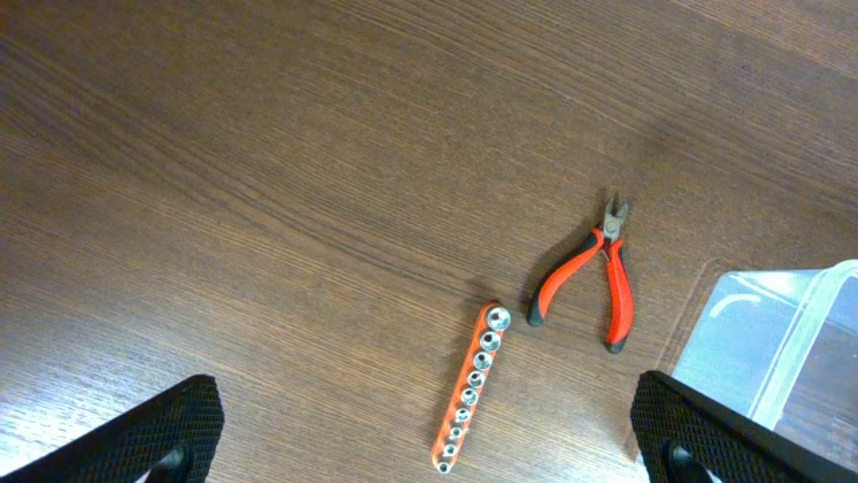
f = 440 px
- left/right distance from the fingertips to the pliers
Use a full sentence.
- The arm's lateral step to align the jaws with the pliers is 12.5cm to the right.
- How far does the hand need to go straight ahead to be even with the pliers? Use a full sentence.
- For the fingertips to be even with the pliers, the arm must advance 21.1cm.
